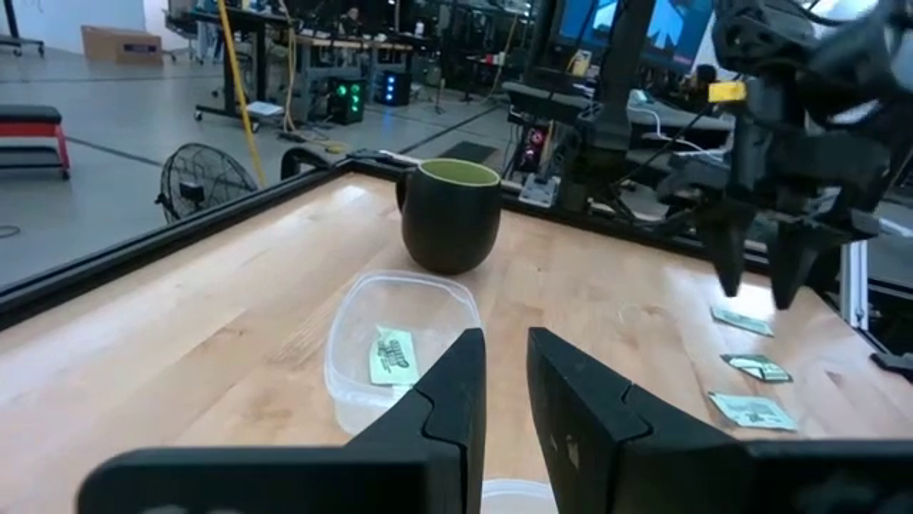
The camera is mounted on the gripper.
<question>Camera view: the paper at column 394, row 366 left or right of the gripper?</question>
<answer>left</answer>
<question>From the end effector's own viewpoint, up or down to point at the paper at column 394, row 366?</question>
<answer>down</answer>
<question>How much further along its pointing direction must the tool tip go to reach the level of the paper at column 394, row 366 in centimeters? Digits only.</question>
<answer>19.8</answer>
